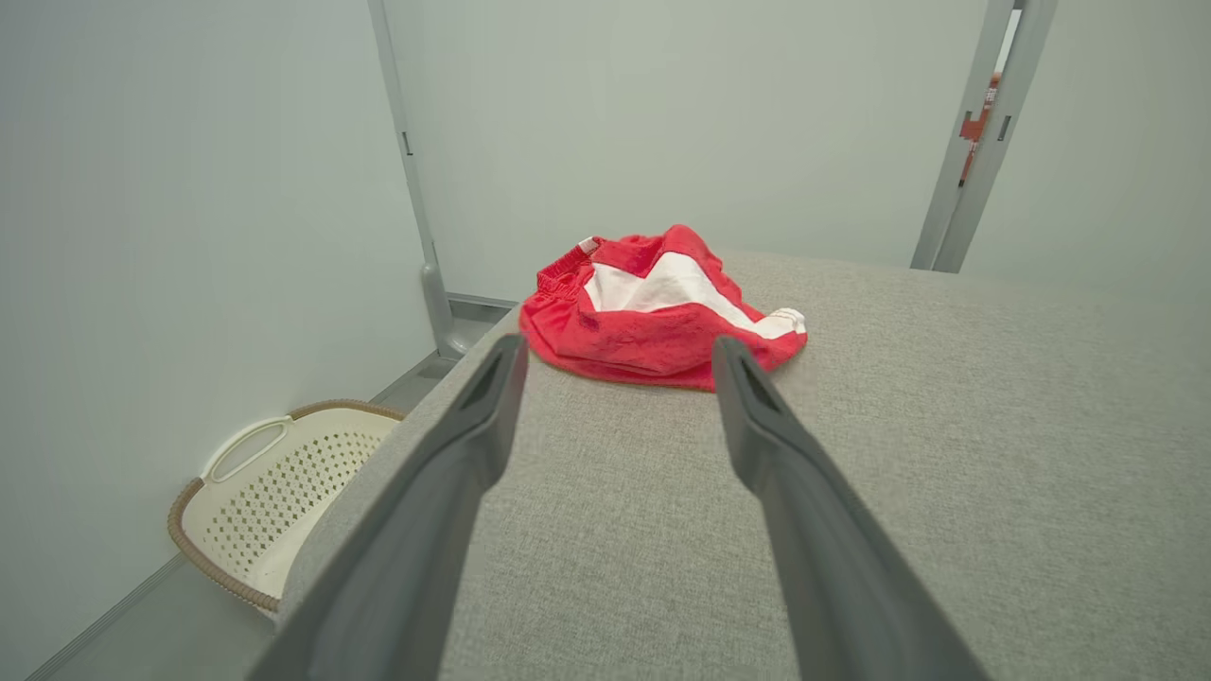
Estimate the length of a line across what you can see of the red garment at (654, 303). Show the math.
Physical size ~ 23.4 cm
Endpoints: (535, 292), (802, 318)
Size in pixels = sqrt((802 - 535)**2 + (318 - 292)**2) = 268 px
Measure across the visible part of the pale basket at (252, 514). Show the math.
Physical size ~ 23.4 cm
Endpoints: (211, 578), (326, 402)
Size in pixels = sqrt((326 - 211)**2 + (578 - 402)**2) = 210 px
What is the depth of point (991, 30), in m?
0.59
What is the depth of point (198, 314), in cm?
48.5
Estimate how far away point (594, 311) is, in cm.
33.7
